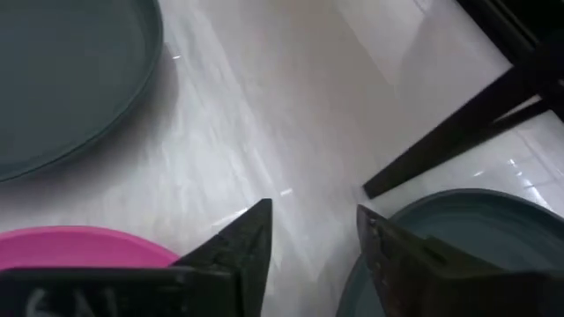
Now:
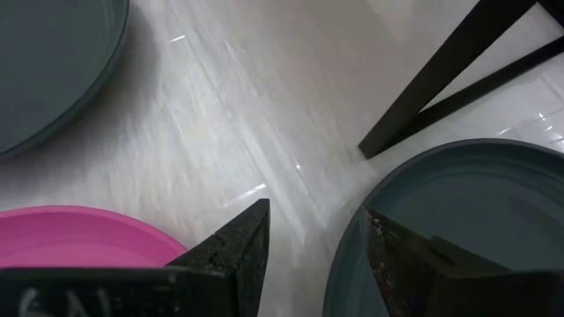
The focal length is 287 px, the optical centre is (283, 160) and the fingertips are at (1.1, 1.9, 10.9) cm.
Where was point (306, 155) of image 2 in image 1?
[313, 190]
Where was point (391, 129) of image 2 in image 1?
[397, 174]
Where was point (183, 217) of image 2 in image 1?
[194, 240]
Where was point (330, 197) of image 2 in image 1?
[334, 232]
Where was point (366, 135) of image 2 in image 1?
[372, 177]
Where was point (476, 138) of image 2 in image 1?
[468, 188]
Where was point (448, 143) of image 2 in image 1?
[445, 191]
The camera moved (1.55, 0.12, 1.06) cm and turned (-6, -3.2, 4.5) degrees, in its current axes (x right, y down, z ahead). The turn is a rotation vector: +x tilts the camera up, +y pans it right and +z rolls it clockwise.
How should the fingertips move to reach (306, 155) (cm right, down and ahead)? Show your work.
In image 1: (313, 190)
Lens distortion: small
Without the rotation = (313, 190) rotated by (6, 3.2, -4.5) degrees = (330, 157)
Parallax in x = 330 - 306 = 24 px
Pixels from centre = 330 - 283 = 47 px
Depth = (focal length · move right - pixels from centre · move ahead) / parallax = (287 · 1.55 - 47 · 1.06) / 24 = (444.85 - 49.82) / 24 = 395.03 / 24 = 16.5 cm
Right of the camera = (x - centre x) · depth / focal length = (306 - 283) · 16.5 / 287 = 1.3 cm
Down from the camera = (y - centre y) · depth / focal length = (155 - 160) · 16.5 / 287 = -0.3 cm
From the fingertips = (right, down, depth) - fingertips = (1.3, -0.3, 16.5) - (1.1, 1.9, 10.9) = (0.2, -2.2, 5.6) cm
Would the fingertips close on that exact spot? no
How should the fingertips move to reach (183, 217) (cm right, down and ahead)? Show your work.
In image 1: (194, 240)
Lens distortion: small
Without the rotation = (194, 240) rotated by (6, 3.2, -4.5) degrees = (218, 213)
Parallax in x = 218 - 183 = 35 px
Pixels from centre = 218 - 283 = -65 px
Depth = (focal length · move right - pixels from centre · move ahead) / parallax = (287 · 1.55 - (-65) · 1.06) / 35 = (444.85 - (-68.9)) / 35 = 513.75 / 35 = 14.7 cm
Right of the camera = (x - centre x) · depth / focal length = (183 - 283) · 14.7 / 287 = -5.1 cm
Down from the camera = (y - centre y) · depth / focal length = (217 - 160) · 14.7 / 287 = 2.9 cm
From the fingertips = (right, down, depth) - fingertips = (-5.1, 2.9, 14.7) - (1.1, 1.9, 10.9) = (-6.2, 1.0, 3.8) cm
Would the fingertips close on that exact spot? no
